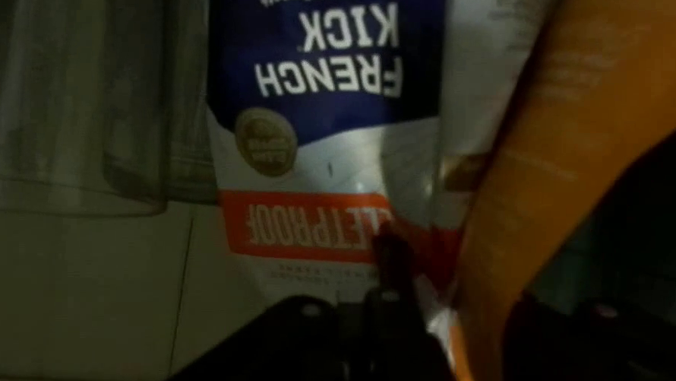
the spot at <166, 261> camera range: 367 mm
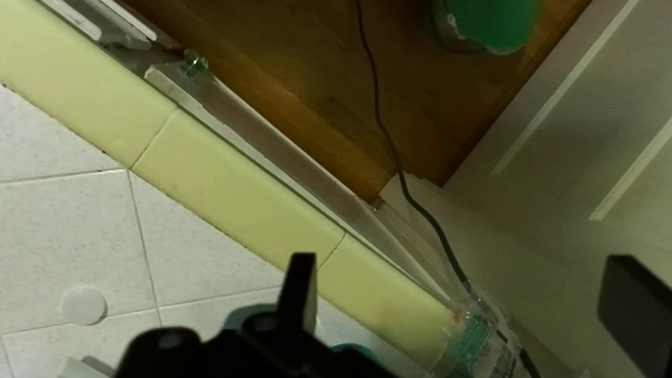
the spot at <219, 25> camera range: 1050 mm
